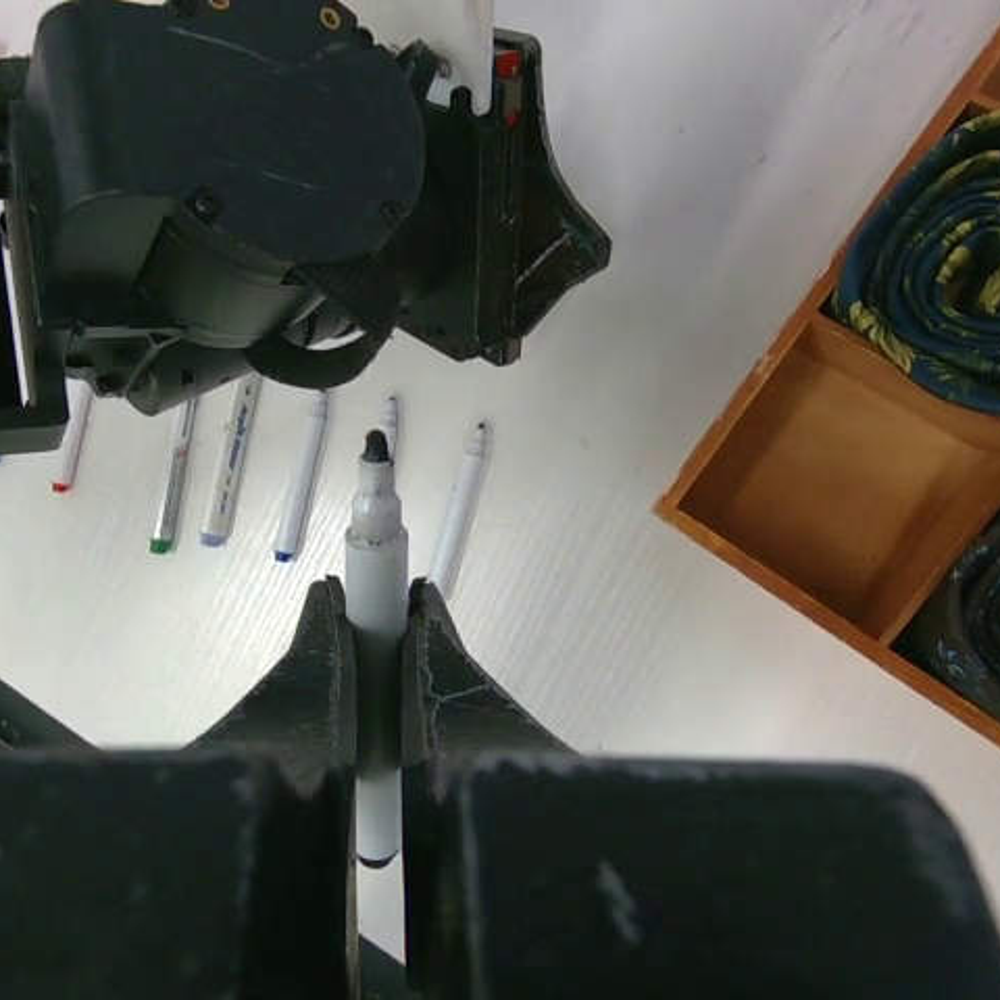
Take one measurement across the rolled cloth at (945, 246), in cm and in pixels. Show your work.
True span ≈ 8.8 cm
Endpoints: (945, 136), (945, 398)
Span in the image = 398 - 136 = 262 px
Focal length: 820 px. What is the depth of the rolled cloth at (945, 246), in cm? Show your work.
Distance = focal length × true span / span in the image = 820 × 8.8 / 262 = 27.5 cm
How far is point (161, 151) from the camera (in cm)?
13.1
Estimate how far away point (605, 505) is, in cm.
35.0
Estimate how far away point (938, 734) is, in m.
0.311
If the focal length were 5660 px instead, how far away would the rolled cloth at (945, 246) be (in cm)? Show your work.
Distance = focal length × true span / span in the image = 5660 × 8.8 / 262 = 190.1 cm
